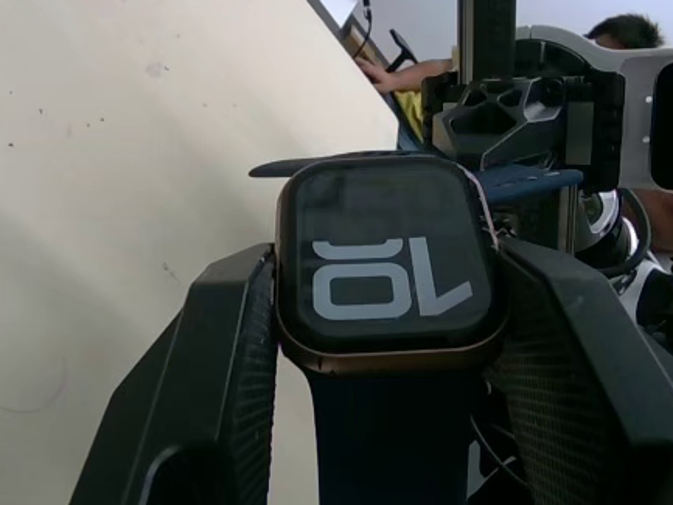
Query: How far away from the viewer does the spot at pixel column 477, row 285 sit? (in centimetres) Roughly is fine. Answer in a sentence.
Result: I'd say 9 cm.
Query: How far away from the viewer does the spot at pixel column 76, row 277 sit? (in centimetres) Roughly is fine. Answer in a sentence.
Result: I'd say 21 cm.
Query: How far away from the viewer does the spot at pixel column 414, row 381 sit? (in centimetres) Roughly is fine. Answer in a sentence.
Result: I'd say 9 cm.
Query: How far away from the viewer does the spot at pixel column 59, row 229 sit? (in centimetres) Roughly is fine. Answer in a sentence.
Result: I'd say 21 cm.
